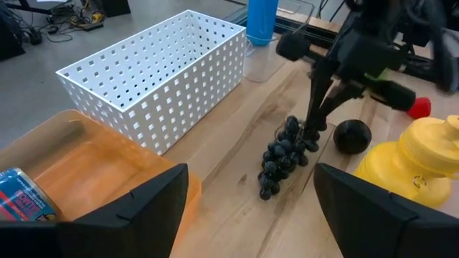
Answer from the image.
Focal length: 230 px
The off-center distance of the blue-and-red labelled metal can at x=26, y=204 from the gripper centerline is 9in to the left.
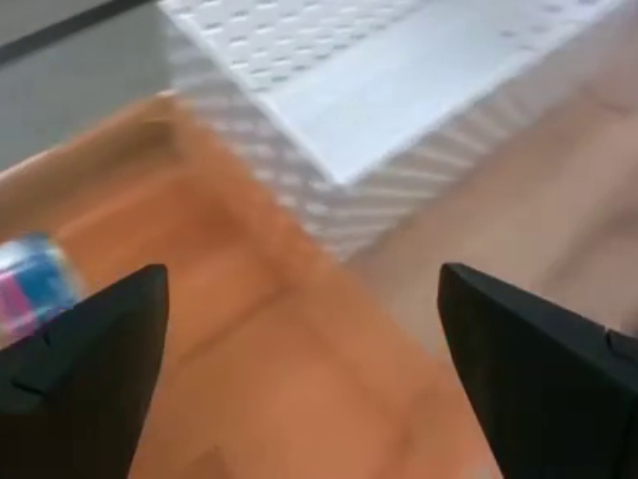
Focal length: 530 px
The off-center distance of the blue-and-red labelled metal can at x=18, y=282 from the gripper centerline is 5in to the left.
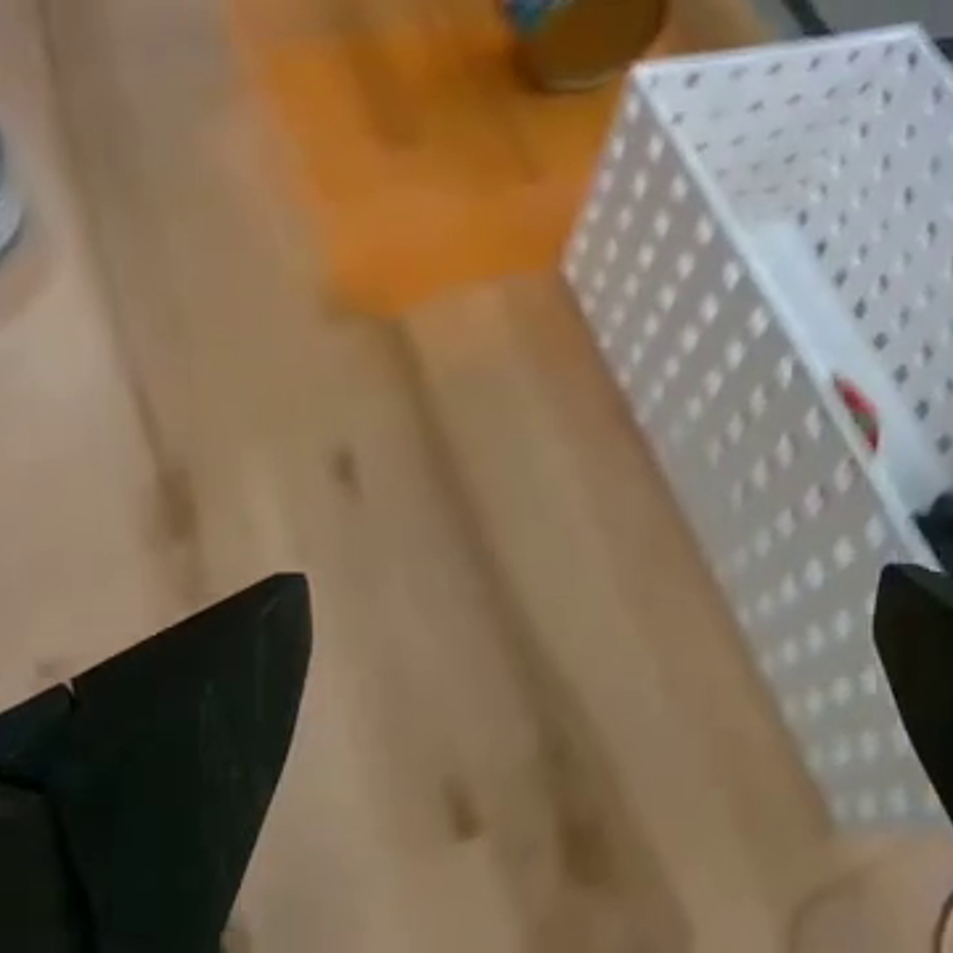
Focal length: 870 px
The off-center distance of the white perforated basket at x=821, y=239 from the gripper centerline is 5in to the right.
